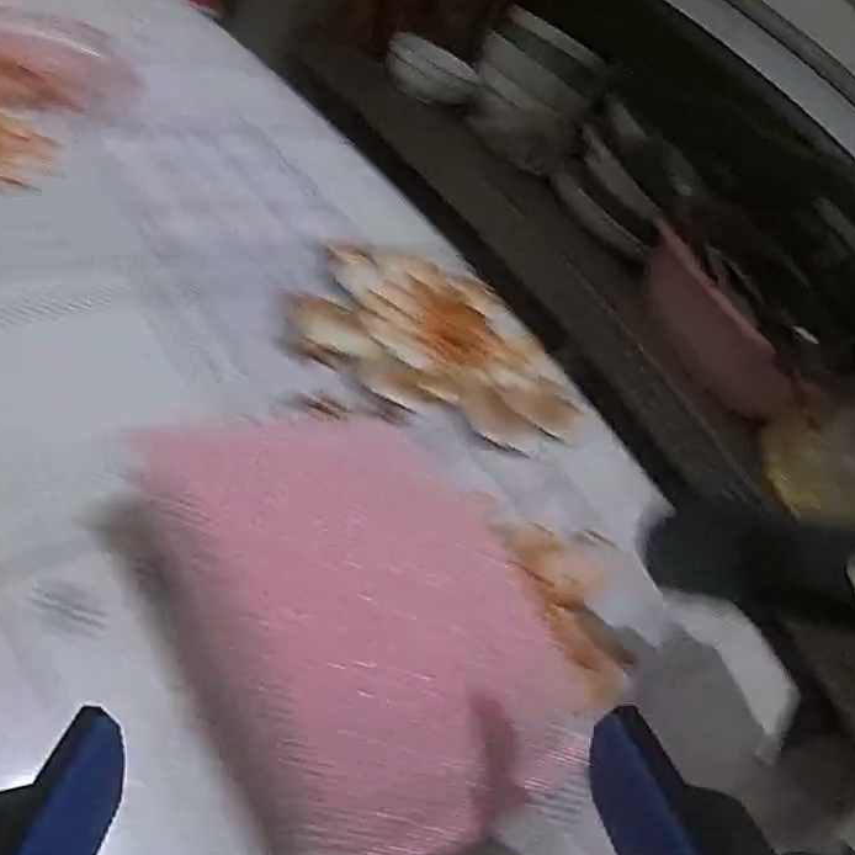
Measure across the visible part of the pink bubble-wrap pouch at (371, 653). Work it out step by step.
Actual size: about 10.3 cm
Edge pixels: (260, 425), (466, 847)
Apparent size = sqrt((466 - 260)^2 + (847 - 425)^2) = 470 px
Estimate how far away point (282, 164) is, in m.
0.323
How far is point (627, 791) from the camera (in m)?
0.099
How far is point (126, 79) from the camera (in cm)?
31.3
